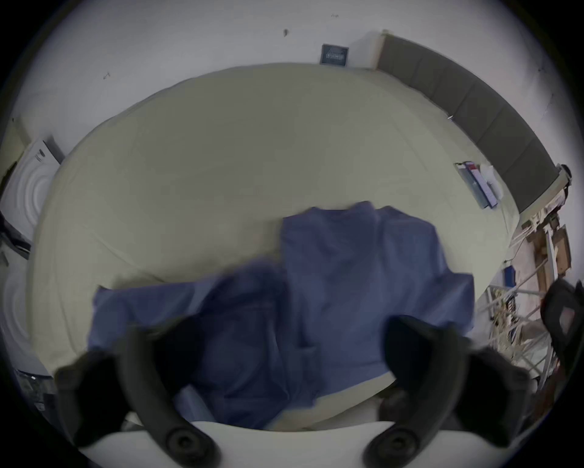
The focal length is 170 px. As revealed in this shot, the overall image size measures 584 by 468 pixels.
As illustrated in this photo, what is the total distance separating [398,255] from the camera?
8.20 inches

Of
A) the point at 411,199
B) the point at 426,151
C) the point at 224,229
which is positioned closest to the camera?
the point at 224,229

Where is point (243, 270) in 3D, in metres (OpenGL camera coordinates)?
(-0.049, -0.036, -0.168)

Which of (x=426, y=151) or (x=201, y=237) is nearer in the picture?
(x=201, y=237)

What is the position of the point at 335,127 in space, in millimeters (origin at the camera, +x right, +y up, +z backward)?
(96, 235, -325)

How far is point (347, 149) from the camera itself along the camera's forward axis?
11.50 inches

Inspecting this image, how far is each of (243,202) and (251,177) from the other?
44mm

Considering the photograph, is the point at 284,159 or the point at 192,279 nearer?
the point at 192,279

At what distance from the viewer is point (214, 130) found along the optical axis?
0.265 m

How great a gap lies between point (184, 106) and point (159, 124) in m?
0.096

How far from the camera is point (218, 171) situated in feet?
0.723

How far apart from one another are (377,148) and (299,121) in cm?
17.8

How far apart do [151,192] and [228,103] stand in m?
0.296

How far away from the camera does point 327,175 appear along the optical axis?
0.248 meters

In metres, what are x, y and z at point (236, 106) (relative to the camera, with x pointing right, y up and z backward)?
(-0.131, 0.301, -0.319)

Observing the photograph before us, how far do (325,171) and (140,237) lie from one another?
27.6cm

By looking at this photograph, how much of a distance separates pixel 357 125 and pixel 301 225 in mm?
332

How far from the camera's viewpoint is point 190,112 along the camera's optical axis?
11.62 inches

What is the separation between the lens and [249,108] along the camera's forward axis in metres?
0.316

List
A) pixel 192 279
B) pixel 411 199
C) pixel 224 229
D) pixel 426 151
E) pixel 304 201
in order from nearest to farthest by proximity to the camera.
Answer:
pixel 192 279, pixel 224 229, pixel 304 201, pixel 411 199, pixel 426 151

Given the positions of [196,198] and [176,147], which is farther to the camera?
[176,147]

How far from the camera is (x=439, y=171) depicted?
1.145ft

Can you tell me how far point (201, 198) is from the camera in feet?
0.648
